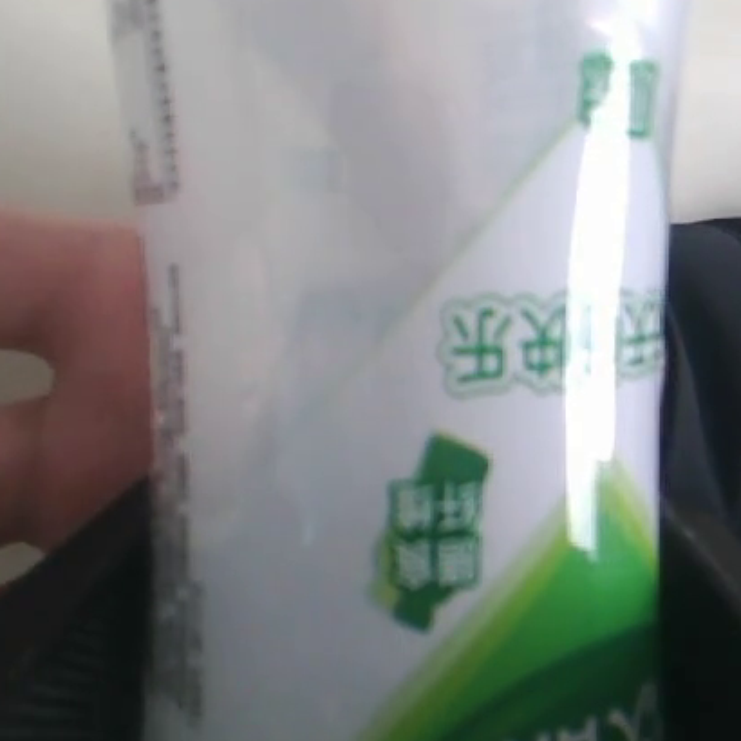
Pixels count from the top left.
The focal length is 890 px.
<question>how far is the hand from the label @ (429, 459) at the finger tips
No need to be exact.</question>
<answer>5 cm in a straight line.</answer>
